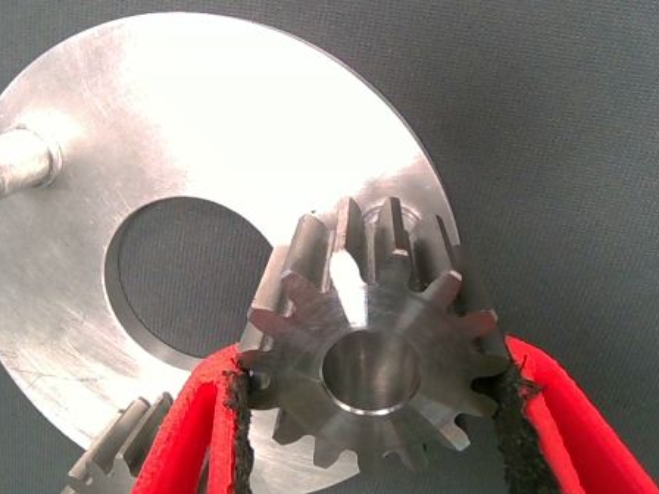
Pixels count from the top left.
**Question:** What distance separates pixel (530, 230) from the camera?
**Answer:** Looks like 139 millimeters.

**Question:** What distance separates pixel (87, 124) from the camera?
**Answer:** Looks like 141 millimeters.

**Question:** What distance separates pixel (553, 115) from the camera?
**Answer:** Looks like 129 millimeters.

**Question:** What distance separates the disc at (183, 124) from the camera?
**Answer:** Looks like 137 millimeters.

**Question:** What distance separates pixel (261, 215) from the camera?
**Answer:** Looks like 142 millimeters.

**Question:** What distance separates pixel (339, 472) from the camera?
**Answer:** Looks like 167 millimeters.

